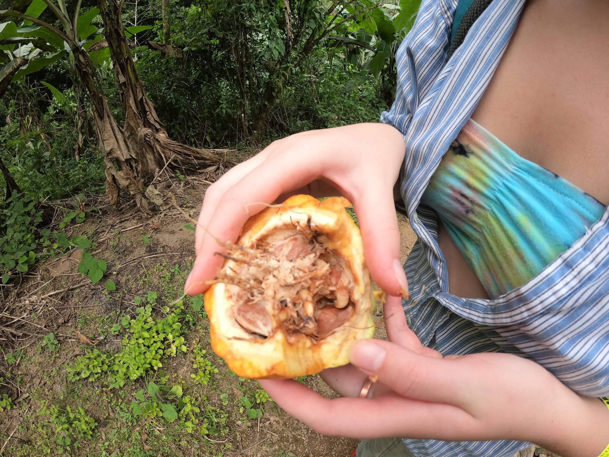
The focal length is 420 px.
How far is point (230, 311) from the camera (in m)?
0.188
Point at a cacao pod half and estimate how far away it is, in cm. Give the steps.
Pixel: (292, 292)
Edge pixels: (246, 376), (341, 199)
Size in pixels = √((341 − 246)² + (376 − 199)²) = 201 px
Physical size ≈ 9.0 cm
Depth = focal length × physical size / size in pixels = 420 × 9.0 / 201 = 18.8 cm
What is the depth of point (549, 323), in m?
0.170
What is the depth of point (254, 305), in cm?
19.1
